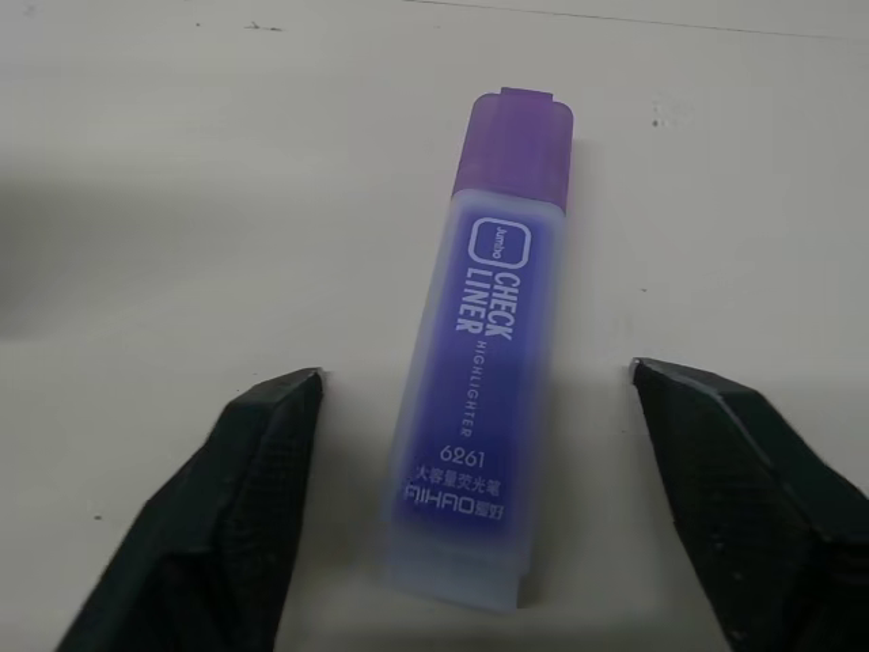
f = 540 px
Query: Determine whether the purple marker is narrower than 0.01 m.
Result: No.
